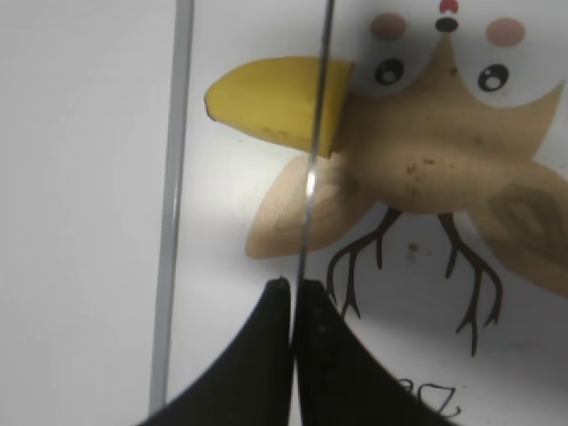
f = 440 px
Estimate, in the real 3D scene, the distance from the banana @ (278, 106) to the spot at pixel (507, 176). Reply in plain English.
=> Measured point to point, the banana @ (278, 106) and the spot at pixel (507, 176) are 9.3 cm apart.
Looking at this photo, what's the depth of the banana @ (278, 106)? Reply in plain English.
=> Looking through the camera, the banana @ (278, 106) is about 15.5 cm away.
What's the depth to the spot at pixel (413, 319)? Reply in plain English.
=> From the lens, the spot at pixel (413, 319) is about 18.1 cm away.
